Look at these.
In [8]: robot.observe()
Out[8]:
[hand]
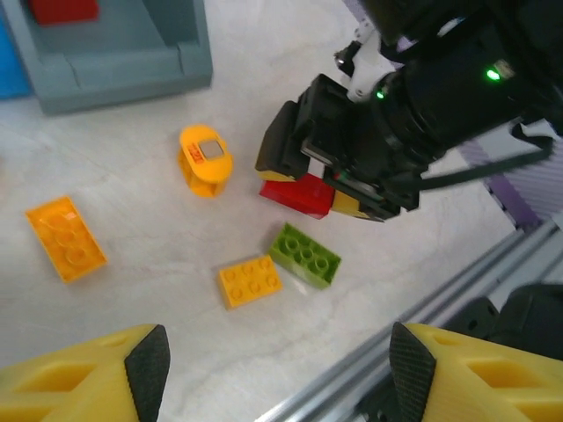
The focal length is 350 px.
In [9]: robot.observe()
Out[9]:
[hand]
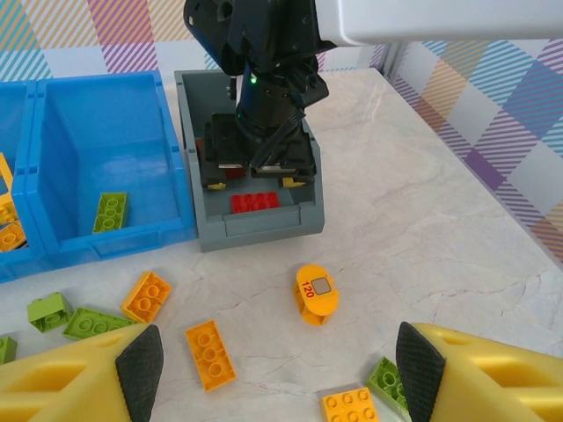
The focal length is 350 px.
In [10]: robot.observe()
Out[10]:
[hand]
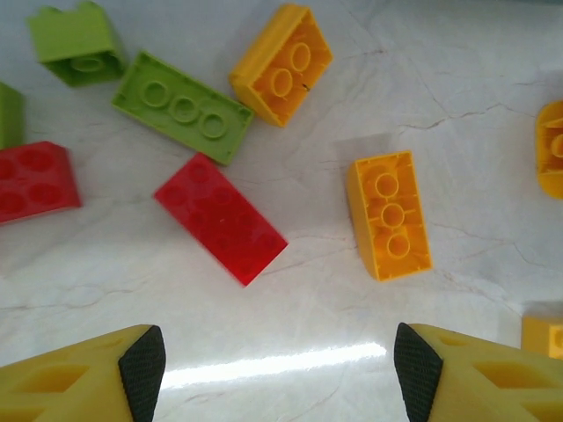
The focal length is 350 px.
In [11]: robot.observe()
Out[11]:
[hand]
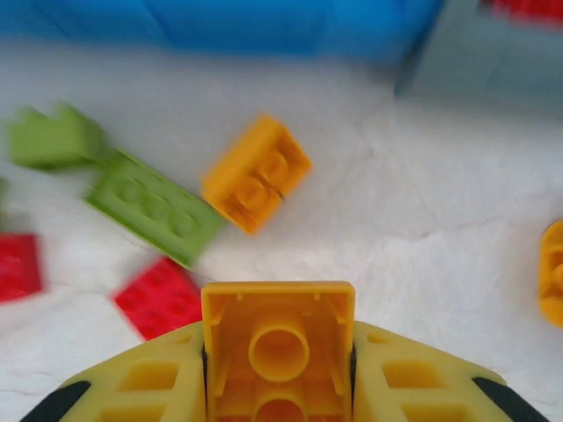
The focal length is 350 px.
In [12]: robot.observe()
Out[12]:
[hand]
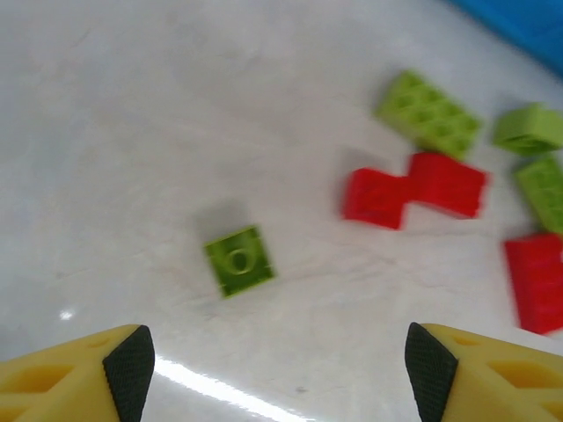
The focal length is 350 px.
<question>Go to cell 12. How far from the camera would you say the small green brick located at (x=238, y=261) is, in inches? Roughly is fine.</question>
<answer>7 in.</answer>
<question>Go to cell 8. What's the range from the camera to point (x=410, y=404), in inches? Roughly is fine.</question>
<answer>3 in.</answer>
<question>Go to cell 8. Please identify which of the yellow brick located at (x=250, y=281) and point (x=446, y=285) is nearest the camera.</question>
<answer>The yellow brick located at (x=250, y=281).</answer>
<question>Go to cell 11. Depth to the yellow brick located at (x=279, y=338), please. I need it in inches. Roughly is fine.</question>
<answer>3 in.</answer>
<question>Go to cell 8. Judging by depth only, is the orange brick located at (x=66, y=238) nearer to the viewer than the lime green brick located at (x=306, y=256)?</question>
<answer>Yes.</answer>
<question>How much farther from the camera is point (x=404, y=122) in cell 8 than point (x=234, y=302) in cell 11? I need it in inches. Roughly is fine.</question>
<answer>4 in.</answer>
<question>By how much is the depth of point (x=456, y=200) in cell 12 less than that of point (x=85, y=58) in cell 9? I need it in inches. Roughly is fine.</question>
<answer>14 in.</answer>
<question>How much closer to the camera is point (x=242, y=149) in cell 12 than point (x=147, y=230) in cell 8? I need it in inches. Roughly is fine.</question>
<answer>3 in.</answer>
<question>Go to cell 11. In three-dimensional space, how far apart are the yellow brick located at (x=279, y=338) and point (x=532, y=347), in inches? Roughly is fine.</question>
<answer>8 in.</answer>
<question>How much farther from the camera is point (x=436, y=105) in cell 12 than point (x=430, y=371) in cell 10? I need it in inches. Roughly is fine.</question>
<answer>6 in.</answer>
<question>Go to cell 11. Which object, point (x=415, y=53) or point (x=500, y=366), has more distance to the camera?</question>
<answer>Point (x=500, y=366).</answer>
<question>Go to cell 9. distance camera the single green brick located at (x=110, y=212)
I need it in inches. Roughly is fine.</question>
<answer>17 in.</answer>
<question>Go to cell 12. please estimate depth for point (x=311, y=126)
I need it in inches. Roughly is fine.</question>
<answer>9 in.</answer>
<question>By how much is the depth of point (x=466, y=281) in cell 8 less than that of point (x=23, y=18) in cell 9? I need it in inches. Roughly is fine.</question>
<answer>5 in.</answer>
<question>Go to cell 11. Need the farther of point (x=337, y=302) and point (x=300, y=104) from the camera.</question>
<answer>Point (x=300, y=104).</answer>
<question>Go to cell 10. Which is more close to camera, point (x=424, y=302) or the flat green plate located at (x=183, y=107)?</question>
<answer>The flat green plate located at (x=183, y=107).</answer>
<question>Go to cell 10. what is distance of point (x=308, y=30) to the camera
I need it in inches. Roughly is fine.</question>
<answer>6 in.</answer>
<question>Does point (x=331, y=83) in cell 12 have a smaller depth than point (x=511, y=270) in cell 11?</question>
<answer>No.</answer>
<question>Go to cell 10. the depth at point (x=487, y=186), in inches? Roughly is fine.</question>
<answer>8 in.</answer>
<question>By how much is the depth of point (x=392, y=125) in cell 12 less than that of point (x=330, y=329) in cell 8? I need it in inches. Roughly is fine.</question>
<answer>4 in.</answer>
